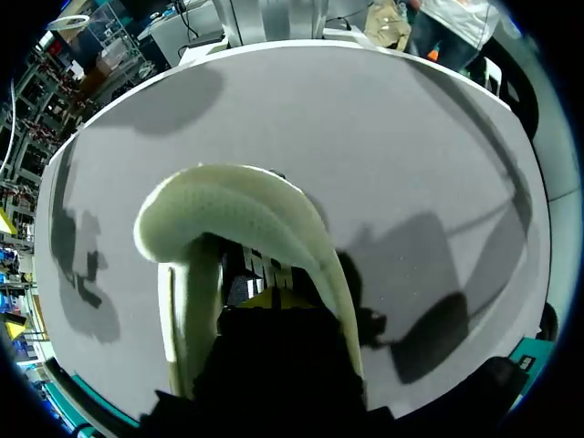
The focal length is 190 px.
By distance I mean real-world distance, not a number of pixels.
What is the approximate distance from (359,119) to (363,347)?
0.219 m

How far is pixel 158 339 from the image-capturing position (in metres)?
0.138

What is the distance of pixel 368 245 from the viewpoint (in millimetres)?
148

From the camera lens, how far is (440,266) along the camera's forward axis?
5.48 inches

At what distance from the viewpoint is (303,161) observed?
0.164 metres

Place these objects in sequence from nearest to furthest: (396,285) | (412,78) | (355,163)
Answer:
(396,285), (355,163), (412,78)

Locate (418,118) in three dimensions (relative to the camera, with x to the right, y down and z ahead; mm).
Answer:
(162, -122, 171)

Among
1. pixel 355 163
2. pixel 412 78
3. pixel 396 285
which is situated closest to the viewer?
pixel 396 285

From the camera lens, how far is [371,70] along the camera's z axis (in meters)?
0.189

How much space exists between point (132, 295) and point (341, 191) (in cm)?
23.8

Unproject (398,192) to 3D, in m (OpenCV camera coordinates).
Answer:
(0.103, -0.024, 0.155)

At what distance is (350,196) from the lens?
0.156 metres

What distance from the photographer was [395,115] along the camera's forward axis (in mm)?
172

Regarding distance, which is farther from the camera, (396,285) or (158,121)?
(158,121)

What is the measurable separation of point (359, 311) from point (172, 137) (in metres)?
0.258

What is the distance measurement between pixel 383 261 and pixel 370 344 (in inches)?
3.00

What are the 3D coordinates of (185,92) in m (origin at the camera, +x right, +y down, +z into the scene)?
(-0.136, -0.171, 0.195)

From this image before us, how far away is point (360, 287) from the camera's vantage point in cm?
14.2

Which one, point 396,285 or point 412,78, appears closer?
point 396,285

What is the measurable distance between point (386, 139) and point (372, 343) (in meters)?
0.196

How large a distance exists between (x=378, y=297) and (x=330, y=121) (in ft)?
0.553

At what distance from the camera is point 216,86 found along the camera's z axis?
0.632 ft
